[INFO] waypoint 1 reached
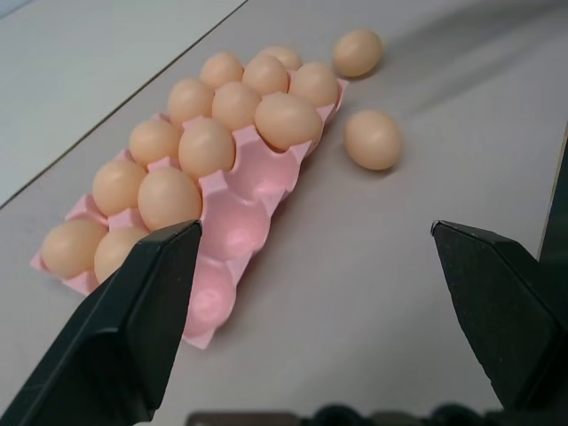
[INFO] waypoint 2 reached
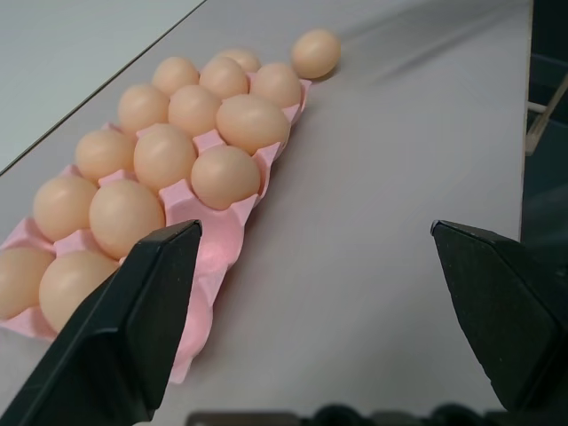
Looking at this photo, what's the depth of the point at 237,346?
17.5 centimeters
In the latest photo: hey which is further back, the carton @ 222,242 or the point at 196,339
The carton @ 222,242
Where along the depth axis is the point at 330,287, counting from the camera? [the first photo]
20.1 centimeters
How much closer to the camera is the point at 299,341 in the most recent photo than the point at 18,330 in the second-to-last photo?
4.3 centimeters
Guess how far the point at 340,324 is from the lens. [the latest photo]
17.3 centimeters
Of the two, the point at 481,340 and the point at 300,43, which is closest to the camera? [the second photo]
The point at 481,340
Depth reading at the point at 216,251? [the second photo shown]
20.0 centimeters
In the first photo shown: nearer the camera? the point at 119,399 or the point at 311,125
The point at 119,399
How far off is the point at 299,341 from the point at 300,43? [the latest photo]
24.0 centimeters
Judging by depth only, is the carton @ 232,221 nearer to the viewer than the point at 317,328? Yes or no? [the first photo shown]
No
